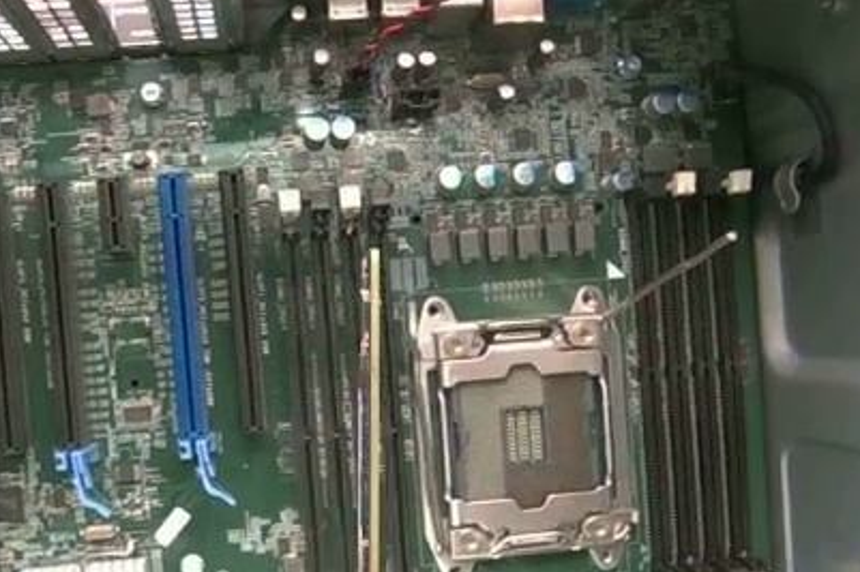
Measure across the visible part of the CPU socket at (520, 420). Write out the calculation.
Actual span: about 8.4 cm
Edge pixels: (511, 319), (533, 554)
Span in the image = sqrt((533 - 511)^2 + (554 - 319)^2) = 236 px
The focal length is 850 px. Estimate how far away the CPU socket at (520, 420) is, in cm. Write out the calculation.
Distance from the camera = focal length * actual span / span in the image = 850 * 8.4 / 236 = 30.3 cm
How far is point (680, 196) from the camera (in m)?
0.293
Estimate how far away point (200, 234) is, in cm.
29.6
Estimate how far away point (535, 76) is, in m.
0.305
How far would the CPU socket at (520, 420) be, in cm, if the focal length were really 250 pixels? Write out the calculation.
Distance from the camera = focal length * actual span / span in the image = 250 * 8.4 / 236 = 8.9 cm
